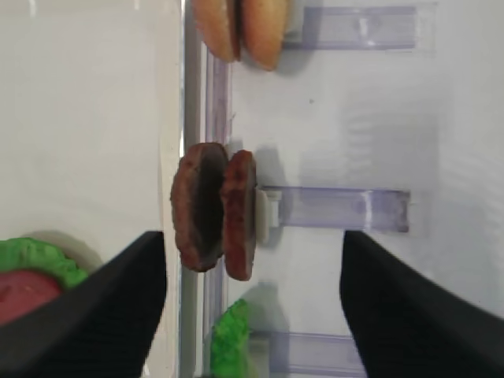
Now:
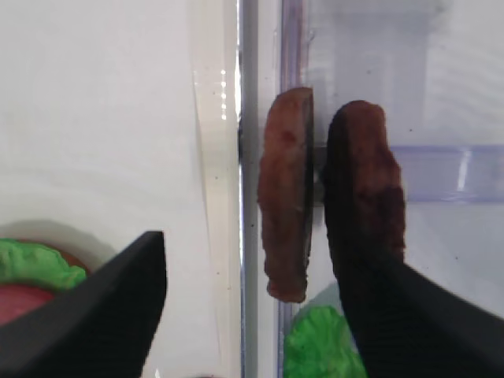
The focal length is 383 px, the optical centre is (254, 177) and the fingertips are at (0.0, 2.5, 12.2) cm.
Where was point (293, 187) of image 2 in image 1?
[187, 190]
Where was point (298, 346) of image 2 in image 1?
[223, 335]
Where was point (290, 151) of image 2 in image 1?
[188, 171]
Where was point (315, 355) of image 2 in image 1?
[235, 343]
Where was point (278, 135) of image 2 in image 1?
[184, 162]
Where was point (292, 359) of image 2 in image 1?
[218, 345]
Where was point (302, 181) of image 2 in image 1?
[195, 188]
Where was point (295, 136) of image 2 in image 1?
[192, 163]
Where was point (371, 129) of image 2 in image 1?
[236, 162]
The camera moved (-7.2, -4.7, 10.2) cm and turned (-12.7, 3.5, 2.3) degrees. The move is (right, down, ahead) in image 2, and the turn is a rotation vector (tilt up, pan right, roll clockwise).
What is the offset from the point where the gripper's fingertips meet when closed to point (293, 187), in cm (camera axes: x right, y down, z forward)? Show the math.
In image 1: (187, 190)
Lens distortion: small
Without the rotation = (187, 190) rotated by (12.7, -3.5, -2.3) degrees = (160, 107)
Shift in x = 160 - 293 = -133 px
Pixels from centre = 160 - 254 = -94 px
Depth = (focal length * move right - pixels from centre * move ahead) / shift = (383 * (-7.2) - (-94) * 10.2) / (-133) = (-2757.6 - (-958.8)) / (-133) = -1798.8 / (-133) = 13.5 cm
Right of the camera = (x - centre x) * depth / focal length = (293 - 254) * 13.5 / 383 = 1.4 cm
Down from the camera = (y - centre y) * depth / focal length = (187 - 177) * 13.5 / 383 = 0.4 cm
Offset = (right, down, depth) - fingertips = (1.4, 0.4, 13.5) - (0.0, 2.5, 12.2) = (1.4, -2.1, 1.3) cm
Would closing now pinch that exact spot? no
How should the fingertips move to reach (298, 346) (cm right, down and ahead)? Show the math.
In image 1: (223, 335)
Lens distortion: small
Without the rotation = (223, 335) rotated by (12.7, -3.5, -2.3) degrees = (206, 245)
Shift in y = 245 - 346 = -101 px
Pixels from centre = 245 - 177 = 68 px
Depth = (focal length * move down - pixels from centre * move ahead) / shift = (383 * (-4.7) - 68 * 10.2) / (-101) = (-1800.1 - 693.6) / (-101) = -2493.7 / (-101) = 24.7 cm
Right of the camera = (x - centre x) * depth / focal length = (298 - 254) * 24.7 / 383 = 2.8 cm
Down from the camera = (y - centre y) * depth / focal length = (346 - 177) * 24.7 / 383 = 10.9 cm
Offset = (right, down, depth) - fingertips = (2.8, 10.9, 24.7) - (0.0, 2.5, 12.2) = (2.8, 8.4, 12.5) cm
Would closing now pinch that exact spot? no
